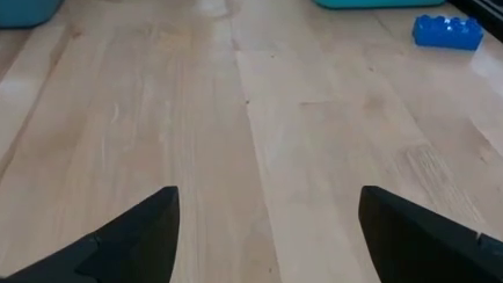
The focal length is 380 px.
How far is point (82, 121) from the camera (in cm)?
31.0
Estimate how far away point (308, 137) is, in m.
0.294
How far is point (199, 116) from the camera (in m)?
0.313
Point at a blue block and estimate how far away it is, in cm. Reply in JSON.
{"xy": [438, 31], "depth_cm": 39.0}
